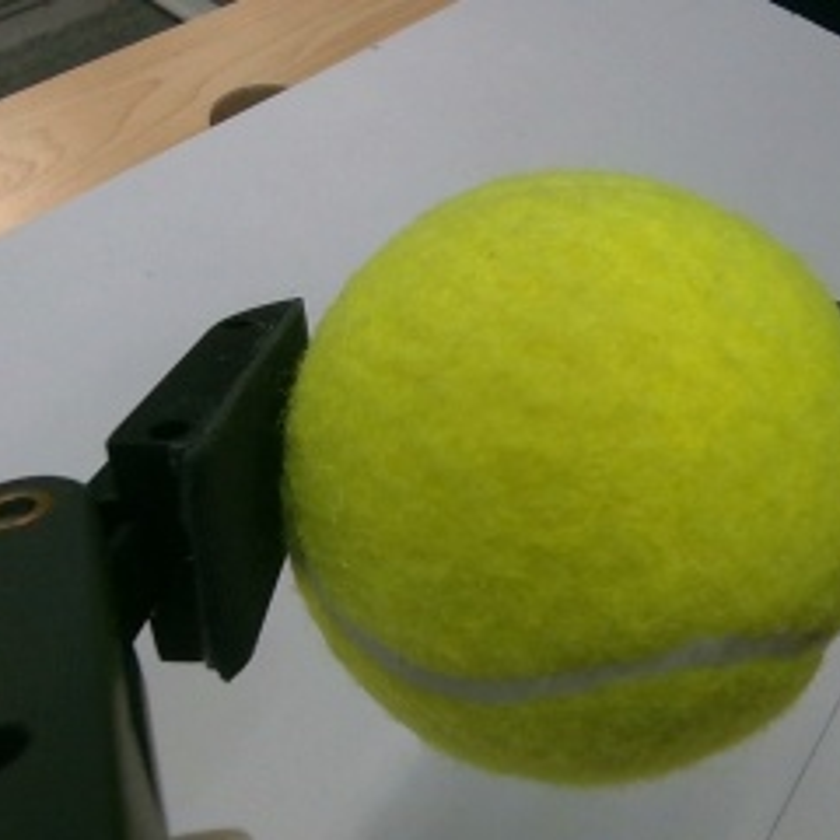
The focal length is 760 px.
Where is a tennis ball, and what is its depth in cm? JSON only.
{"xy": [582, 481], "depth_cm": 7.0}
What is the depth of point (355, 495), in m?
0.078
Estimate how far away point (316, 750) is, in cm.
18.1
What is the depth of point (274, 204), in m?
0.287
